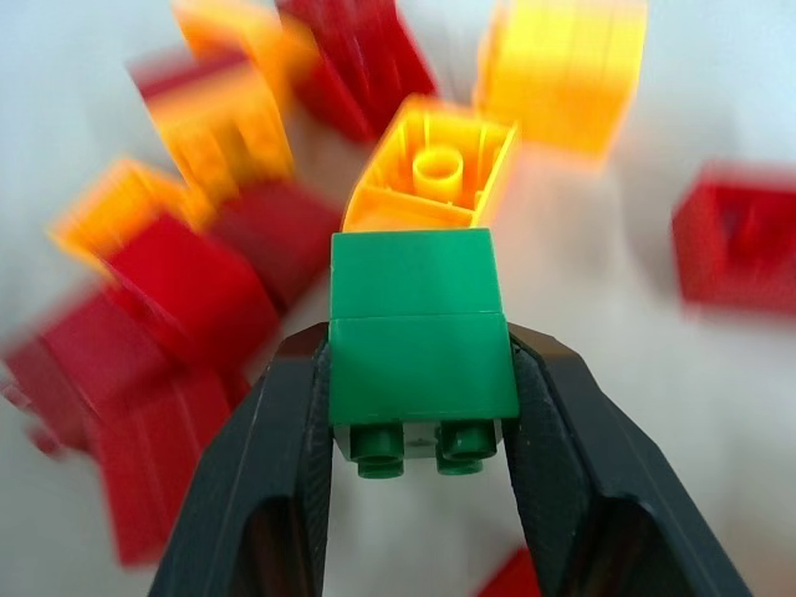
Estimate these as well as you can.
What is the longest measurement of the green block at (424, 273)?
3.1 centimetres
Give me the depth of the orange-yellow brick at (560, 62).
13.9 centimetres
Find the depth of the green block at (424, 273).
9.4 centimetres
